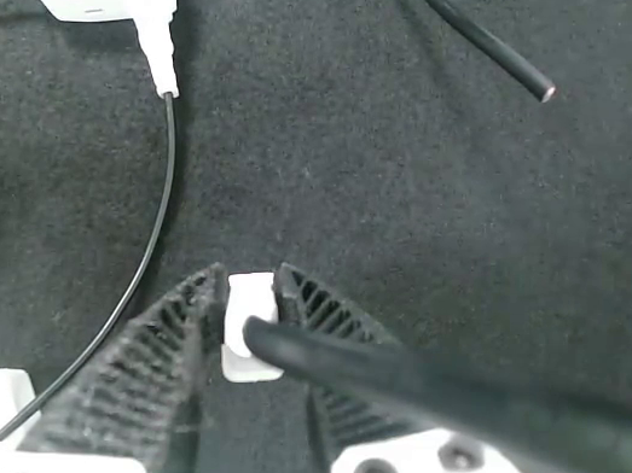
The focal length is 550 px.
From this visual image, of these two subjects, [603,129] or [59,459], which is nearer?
[59,459]

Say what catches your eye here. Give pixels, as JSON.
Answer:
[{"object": "small white plug", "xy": [237, 342]}]

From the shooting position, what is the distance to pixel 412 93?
0.21 m

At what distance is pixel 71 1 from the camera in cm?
19.4

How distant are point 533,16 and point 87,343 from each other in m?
0.21

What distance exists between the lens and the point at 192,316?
0.12m

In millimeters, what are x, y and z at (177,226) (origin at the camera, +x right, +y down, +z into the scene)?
(-50, -4, 193)

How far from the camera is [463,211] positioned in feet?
0.66

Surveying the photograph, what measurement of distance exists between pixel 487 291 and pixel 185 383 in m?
0.13

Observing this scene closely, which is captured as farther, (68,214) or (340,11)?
(340,11)

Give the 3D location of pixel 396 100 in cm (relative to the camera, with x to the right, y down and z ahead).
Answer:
(3.1, -5.2, 20.9)

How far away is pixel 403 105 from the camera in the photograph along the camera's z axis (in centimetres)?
20.9

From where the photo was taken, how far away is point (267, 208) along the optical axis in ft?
0.65

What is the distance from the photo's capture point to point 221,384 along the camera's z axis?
0.18 meters

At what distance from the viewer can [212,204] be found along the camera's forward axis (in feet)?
0.64

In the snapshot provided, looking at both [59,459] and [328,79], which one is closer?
[59,459]

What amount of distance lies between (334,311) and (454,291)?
8.6 centimetres

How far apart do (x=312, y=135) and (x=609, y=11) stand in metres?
0.13
